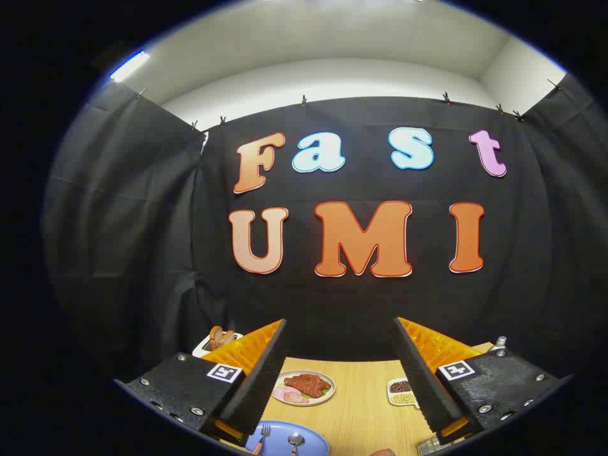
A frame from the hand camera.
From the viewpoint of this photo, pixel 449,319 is 57.4 centimeters away.
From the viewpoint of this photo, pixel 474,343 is 51.0 centimeters away.
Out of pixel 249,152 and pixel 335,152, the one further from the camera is pixel 249,152.
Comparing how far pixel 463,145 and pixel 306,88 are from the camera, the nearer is pixel 463,145.
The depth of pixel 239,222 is 89.8 centimeters.
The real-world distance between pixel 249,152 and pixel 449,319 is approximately 121.0 centimeters.
